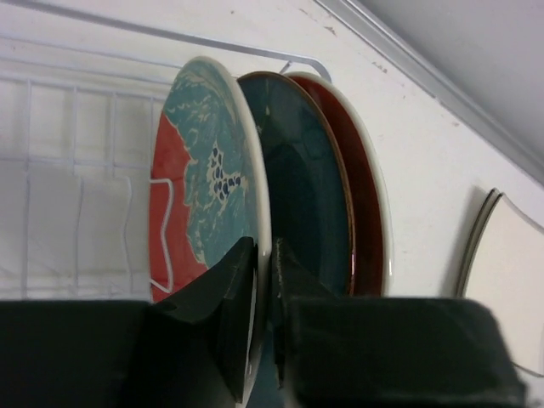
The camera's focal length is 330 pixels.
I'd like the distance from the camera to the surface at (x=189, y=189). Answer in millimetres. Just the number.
223
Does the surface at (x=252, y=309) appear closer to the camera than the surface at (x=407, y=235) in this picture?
Yes.
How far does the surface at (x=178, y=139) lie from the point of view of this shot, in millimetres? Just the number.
233
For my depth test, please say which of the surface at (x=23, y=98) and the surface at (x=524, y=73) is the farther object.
surface at (x=524, y=73)
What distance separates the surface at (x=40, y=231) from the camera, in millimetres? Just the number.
271
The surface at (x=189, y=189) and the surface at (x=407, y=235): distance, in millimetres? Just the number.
316
